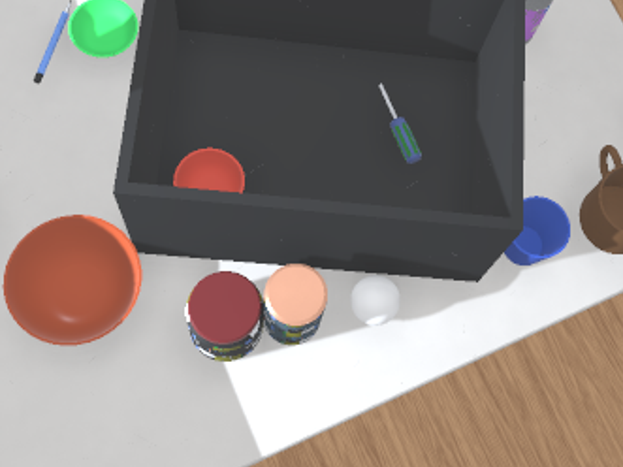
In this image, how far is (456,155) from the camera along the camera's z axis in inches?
50.48

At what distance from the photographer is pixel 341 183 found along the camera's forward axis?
126.4 cm

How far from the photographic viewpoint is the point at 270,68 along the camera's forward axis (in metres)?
1.300

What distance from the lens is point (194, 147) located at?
49.85 inches

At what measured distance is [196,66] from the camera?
1.295 metres

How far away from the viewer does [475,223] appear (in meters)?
1.030

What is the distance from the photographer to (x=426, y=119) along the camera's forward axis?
1293 mm

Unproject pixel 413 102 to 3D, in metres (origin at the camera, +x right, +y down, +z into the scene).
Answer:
(0.127, -0.164, 1.298)

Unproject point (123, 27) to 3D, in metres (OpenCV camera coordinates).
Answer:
(-0.231, -0.255, 1.303)

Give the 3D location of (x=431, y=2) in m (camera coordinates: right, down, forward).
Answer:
(0.138, -0.266, 1.183)

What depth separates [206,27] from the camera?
129.5 centimetres

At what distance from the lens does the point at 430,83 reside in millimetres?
1307
